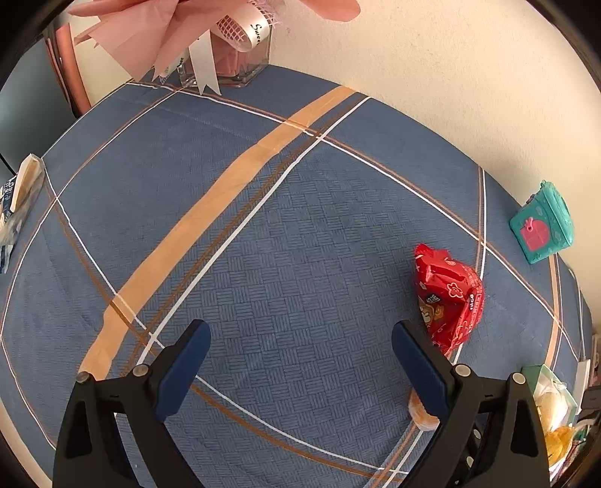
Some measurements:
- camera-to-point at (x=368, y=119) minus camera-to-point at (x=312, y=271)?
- 7.9 cm.
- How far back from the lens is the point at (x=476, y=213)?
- 19.8 cm.
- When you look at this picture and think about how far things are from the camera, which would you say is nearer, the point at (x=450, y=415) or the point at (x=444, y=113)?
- The point at (x=450, y=415).
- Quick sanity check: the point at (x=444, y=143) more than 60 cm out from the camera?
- No.
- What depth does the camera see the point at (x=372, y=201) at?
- 18.1 cm.
